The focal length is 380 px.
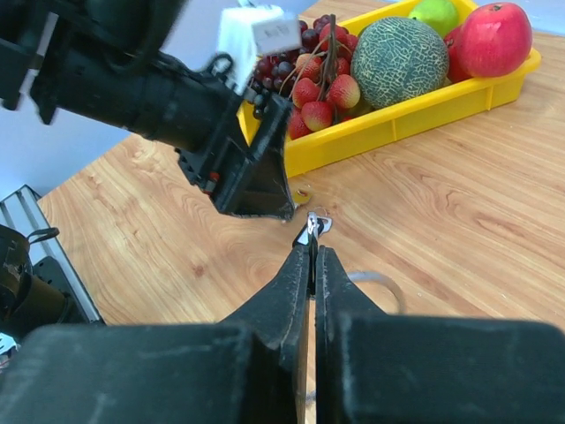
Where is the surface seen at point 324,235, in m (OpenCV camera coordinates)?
(0.049, 0.027, 0.433)

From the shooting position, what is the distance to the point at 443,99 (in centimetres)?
42.7

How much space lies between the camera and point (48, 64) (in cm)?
22.9

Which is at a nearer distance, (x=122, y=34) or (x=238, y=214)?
(x=122, y=34)

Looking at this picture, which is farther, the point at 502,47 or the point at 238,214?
the point at 502,47

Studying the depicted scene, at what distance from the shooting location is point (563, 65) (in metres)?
0.48

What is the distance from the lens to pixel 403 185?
0.44 m

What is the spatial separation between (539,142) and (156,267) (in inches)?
19.00

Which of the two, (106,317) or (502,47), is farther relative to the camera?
(106,317)

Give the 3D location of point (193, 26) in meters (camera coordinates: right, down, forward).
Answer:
(-0.162, -0.342, 0.708)

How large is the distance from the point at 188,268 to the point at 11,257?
171 mm

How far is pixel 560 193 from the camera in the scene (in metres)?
0.37

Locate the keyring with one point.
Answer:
(384,281)

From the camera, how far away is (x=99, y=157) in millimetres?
671

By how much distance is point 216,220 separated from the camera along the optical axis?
1.632ft

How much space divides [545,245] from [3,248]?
0.53m

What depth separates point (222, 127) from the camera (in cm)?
28.9

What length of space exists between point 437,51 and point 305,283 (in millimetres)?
418
